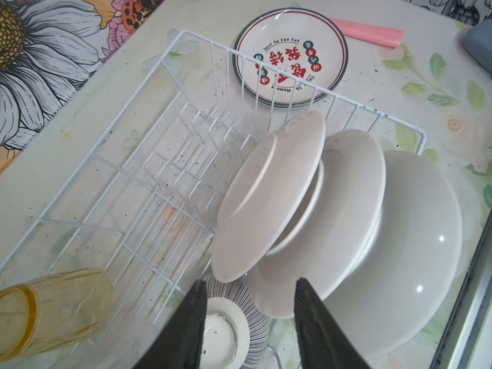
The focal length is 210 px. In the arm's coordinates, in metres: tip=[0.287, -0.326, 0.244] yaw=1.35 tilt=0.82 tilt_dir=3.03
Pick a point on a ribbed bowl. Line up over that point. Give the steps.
Ribbed bowl: at (223, 337)
Going straight down, the gripper lands at: (267, 267)
Error right in the picture ≈ -0.043 m
Error up in the picture ≈ -0.058 m
Picture right, in the arm's axes = (cos(yaw), sin(yaw)) = (cos(1.35), sin(1.35)) = (0.219, 0.976)
Picture up, in the arm's axes = (-sin(yaw), cos(yaw)) = (-0.976, 0.219)
Move = error right × picture right + error up × picture up = -0.043 × (0.219, 0.976) + (-0.058) × (-0.976, 0.219) = (0.047, -0.055) m
Target = tip + move = (0.287, -0.326) + (0.047, -0.055) = (0.334, -0.381) m
Distance to move = √(0.047² + (-0.055)²) = 0.072 m
Lined up before moving (within 0.02 m)? 0.072 ≥ 0.02, so no
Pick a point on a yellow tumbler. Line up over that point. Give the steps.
Yellow tumbler: at (43, 312)
Going straight down, the gripper lands at: (267, 267)
Error right in the picture ≈ -0.223 m
Error up in the picture ≈ -0.036 m
Picture right, in the arm's axes = (cos(yaw), sin(yaw)) = (cos(1.35), sin(1.35)) = (0.219, 0.976)
Picture up, in the arm's axes = (-sin(yaw), cos(yaw)) = (-0.976, 0.219)
Move = error right × picture right + error up × picture up = -0.223 × (0.219, 0.976) + (-0.036) × (-0.976, 0.219) = (-0.014, -0.226) m
Target = tip + move = (0.287, -0.326) + (-0.014, -0.226) = (0.273, -0.552) m
Distance to move = √((-0.014)² + (-0.226)²) = 0.226 m
Lined up before moving (within 0.02 m)? 0.226 ≥ 0.02, so no
